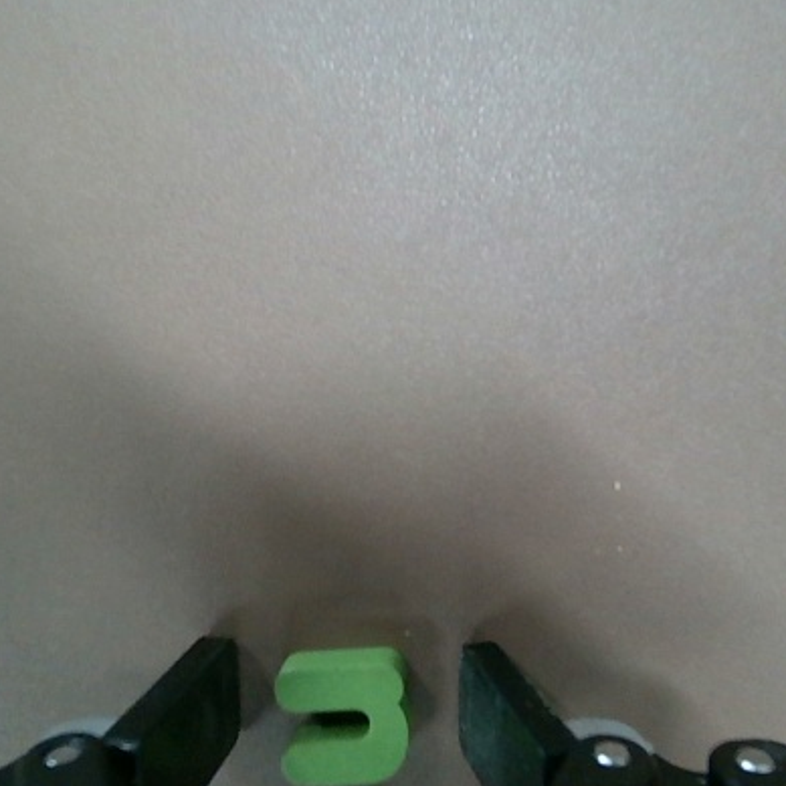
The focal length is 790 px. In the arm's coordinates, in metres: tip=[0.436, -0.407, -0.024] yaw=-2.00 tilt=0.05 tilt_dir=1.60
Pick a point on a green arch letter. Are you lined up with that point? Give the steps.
Green arch letter: pixel (342, 716)
Going straight down, the gripper lands at: (351, 672)
Error right in the picture ≈ 0.000 m
Error up in the picture ≈ -0.002 m
Picture right, in the arm's axes = (cos(yaw), sin(yaw)) = (cos(-2.00), sin(-2.00)) = (-0.416, -0.909)
Picture up, in the arm's axes = (-sin(yaw), cos(yaw)) = (0.909, -0.416)
Move = error right × picture right + error up × picture up = 0.000 × (-0.416, -0.909) + (-0.002) × (0.909, -0.416) = (-0.002, 0.001) m
Goal = tip + move = (0.436, -0.407) + (-0.002, 0.001) = (0.434, -0.406) m
Distance to move = √((-0.002)² + 0.001²) = 0.002 m
Lined up (within 0.02 m)? 0.002 < 0.02, so yes
